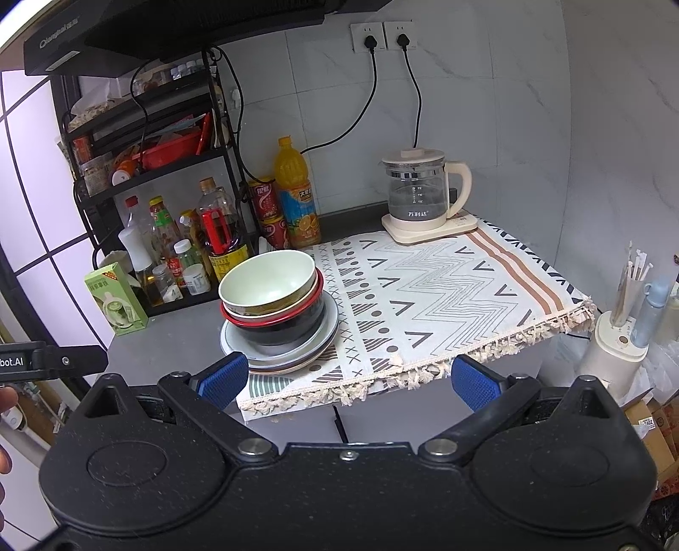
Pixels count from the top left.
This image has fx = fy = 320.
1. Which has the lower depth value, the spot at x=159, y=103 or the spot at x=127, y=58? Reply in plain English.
the spot at x=127, y=58
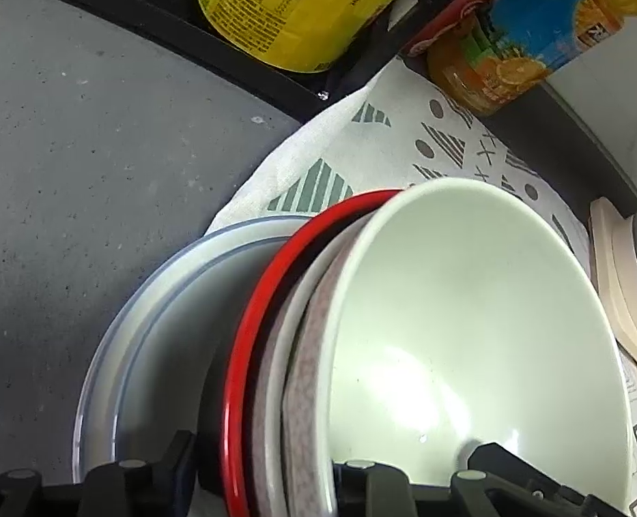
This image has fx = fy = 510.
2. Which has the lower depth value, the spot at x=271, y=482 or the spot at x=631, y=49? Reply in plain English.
the spot at x=271, y=482
